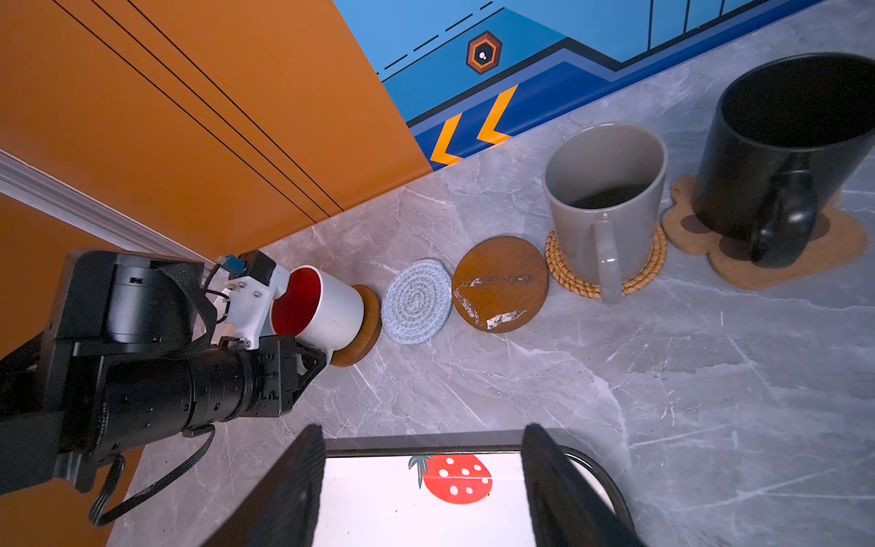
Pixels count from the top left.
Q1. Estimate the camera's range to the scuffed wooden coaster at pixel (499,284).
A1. About 341 mm.

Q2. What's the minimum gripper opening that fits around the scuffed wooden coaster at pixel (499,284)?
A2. About 109 mm.

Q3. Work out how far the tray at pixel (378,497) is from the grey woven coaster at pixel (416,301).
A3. About 196 mm.

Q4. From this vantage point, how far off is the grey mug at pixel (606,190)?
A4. About 273 mm.

